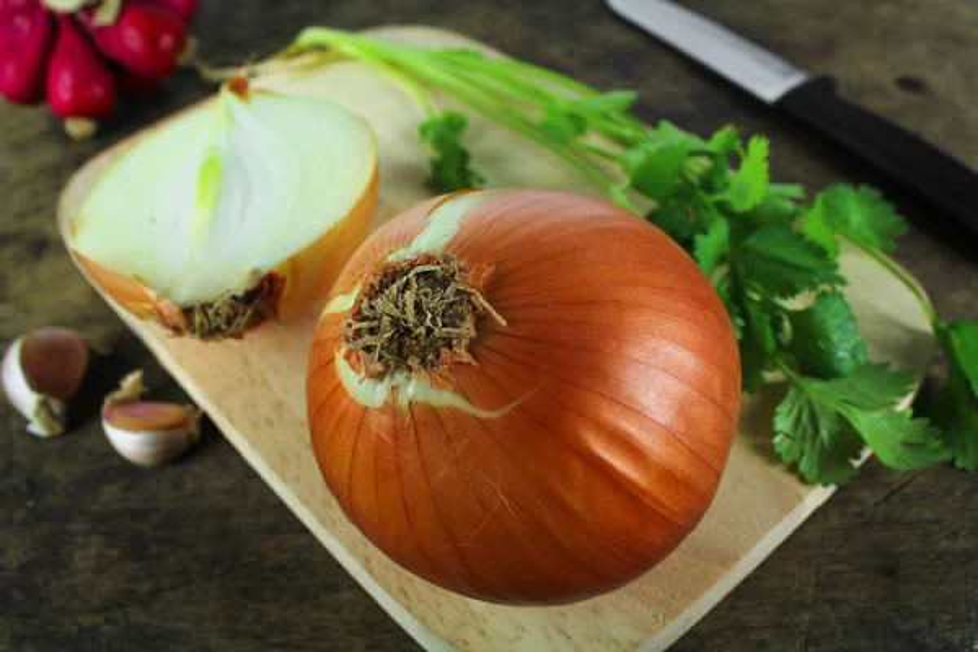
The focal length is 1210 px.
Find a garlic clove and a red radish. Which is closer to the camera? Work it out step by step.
Garlic clove: pixel (147, 426), depth ≈ 28.8 cm
Red radish: pixel (79, 80), depth ≈ 36.2 cm
Compare the depths: 28.8 < 36.2
Answer: garlic clove
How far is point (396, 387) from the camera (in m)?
0.219
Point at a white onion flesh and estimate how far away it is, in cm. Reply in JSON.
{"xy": [227, 193], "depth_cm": 29.4}
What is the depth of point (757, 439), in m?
0.275
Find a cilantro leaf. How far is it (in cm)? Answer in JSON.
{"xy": [853, 422], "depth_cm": 26.2}
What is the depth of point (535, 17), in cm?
41.7
